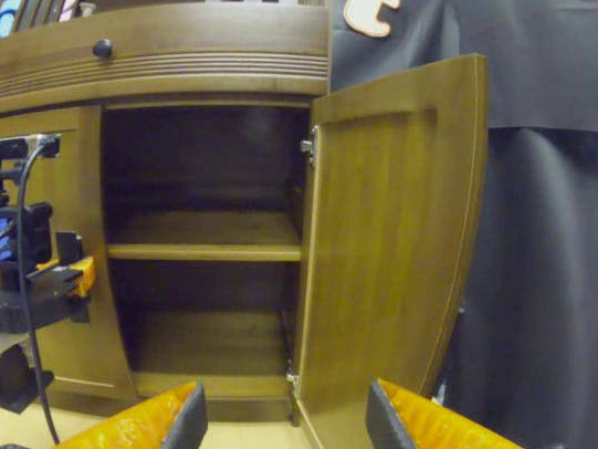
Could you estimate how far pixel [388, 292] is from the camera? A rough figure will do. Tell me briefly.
Roughly 0.27 m from the viewpoint.

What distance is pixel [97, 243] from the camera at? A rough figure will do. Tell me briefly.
Around 0.42 m.

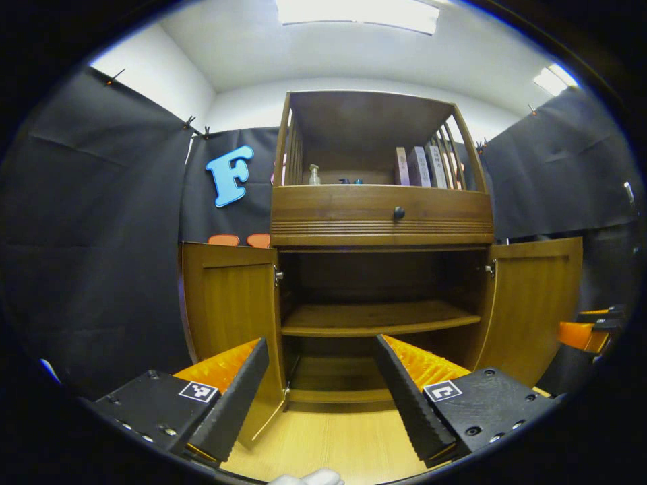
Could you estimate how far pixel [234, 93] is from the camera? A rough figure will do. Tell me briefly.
Roughly 1.31 m from the viewpoint.

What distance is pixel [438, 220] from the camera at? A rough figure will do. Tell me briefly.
Around 0.43 m.

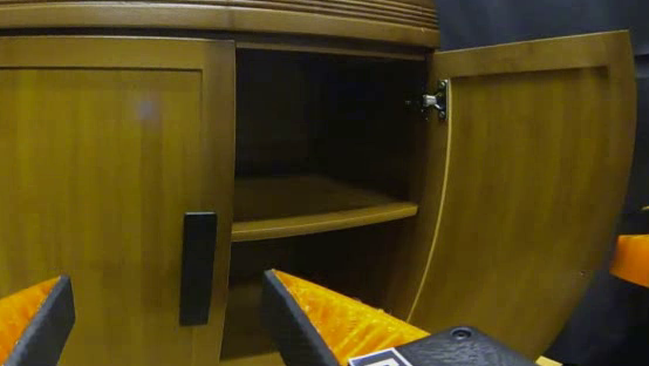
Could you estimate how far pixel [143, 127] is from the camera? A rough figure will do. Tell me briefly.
Roughly 0.29 m from the viewpoint.

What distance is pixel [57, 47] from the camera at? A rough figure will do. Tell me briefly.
Around 0.23 m.

